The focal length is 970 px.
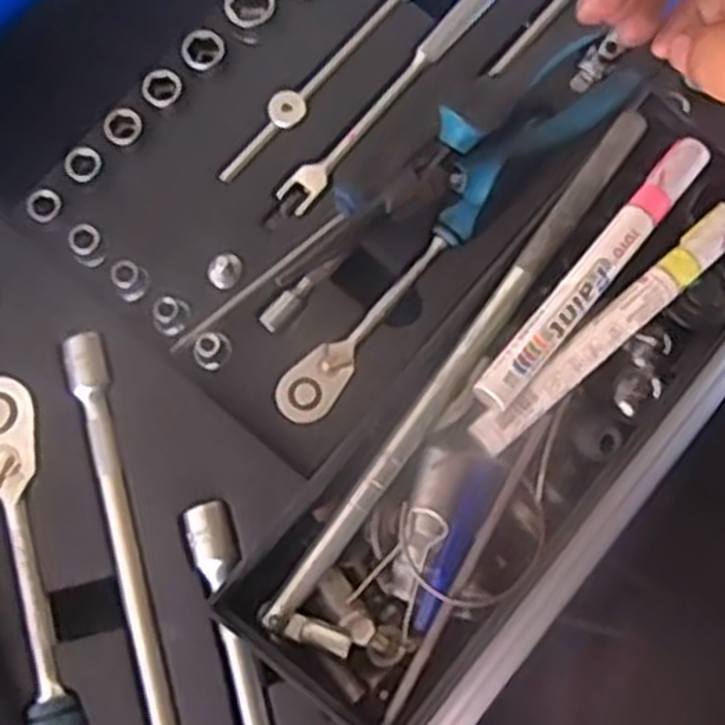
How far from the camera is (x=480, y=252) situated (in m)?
0.450

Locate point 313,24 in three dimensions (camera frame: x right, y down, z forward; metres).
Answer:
(-0.024, -0.168, 0.487)

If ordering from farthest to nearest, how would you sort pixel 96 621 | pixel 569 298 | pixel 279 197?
pixel 279 197 > pixel 96 621 > pixel 569 298

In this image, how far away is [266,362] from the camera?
17.39 inches

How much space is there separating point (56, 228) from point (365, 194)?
0.144 metres

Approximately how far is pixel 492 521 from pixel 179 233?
200mm

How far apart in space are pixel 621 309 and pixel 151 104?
0.794 feet

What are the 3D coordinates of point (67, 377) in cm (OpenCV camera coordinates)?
(-13.2, 0.7, 43.8)

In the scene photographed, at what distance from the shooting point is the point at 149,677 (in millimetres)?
407

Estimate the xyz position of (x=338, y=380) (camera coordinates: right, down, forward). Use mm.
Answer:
(-11, 8, 438)

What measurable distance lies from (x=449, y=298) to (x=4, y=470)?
21.2 centimetres

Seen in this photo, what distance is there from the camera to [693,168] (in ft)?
1.297

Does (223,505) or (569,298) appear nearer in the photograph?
(569,298)

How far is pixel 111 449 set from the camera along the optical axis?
1.418ft

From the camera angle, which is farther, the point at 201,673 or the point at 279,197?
the point at 279,197

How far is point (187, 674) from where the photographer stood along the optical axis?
1.335ft

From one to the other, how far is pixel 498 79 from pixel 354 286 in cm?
11.5

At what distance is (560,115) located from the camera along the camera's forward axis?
45.0 cm

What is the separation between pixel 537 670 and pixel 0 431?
263mm

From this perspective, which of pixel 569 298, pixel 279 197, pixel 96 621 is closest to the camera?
pixel 569 298

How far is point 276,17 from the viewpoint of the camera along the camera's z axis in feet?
1.585

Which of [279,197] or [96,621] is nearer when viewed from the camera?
[96,621]

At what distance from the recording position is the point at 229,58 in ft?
1.569
